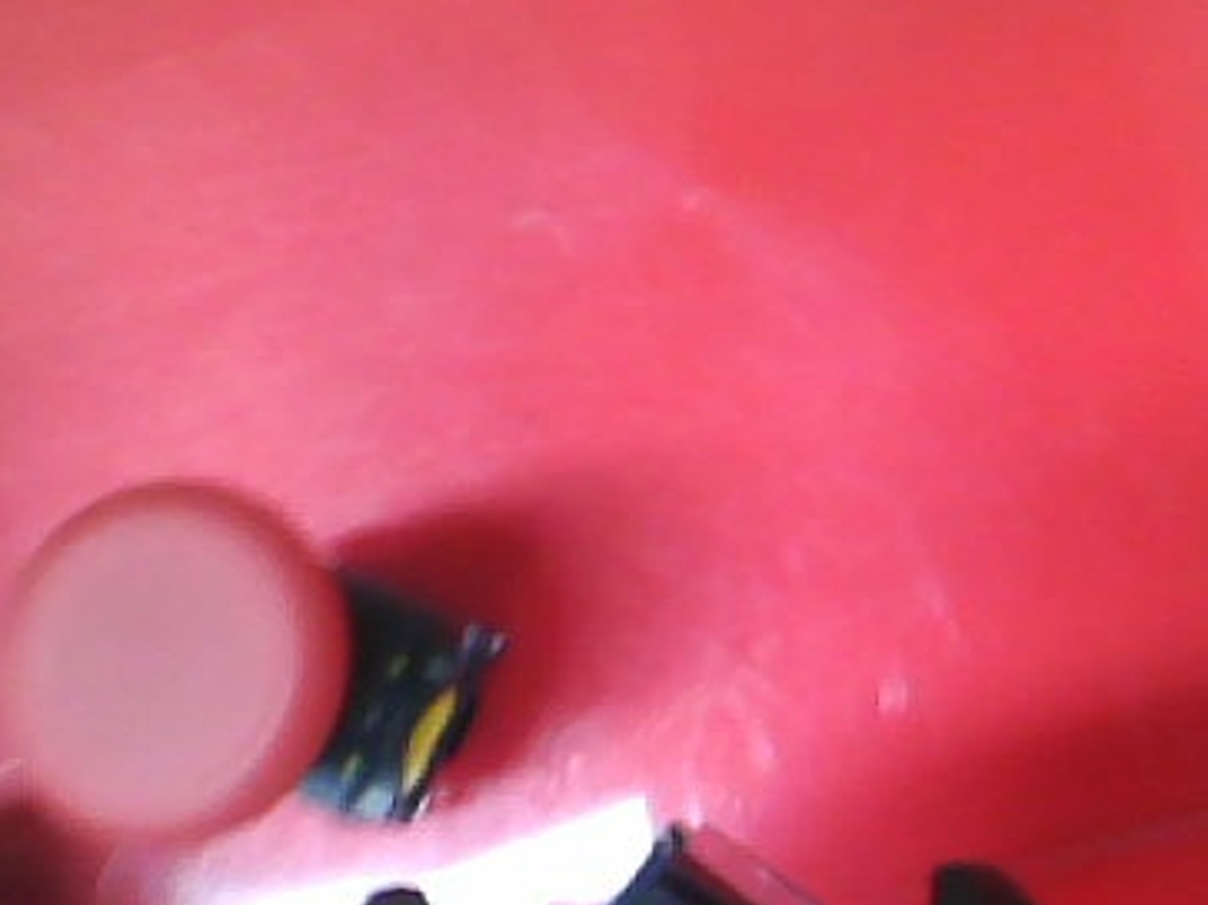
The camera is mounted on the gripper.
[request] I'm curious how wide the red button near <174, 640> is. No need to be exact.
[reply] about 4 cm
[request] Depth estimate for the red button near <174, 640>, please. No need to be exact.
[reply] about 17 cm
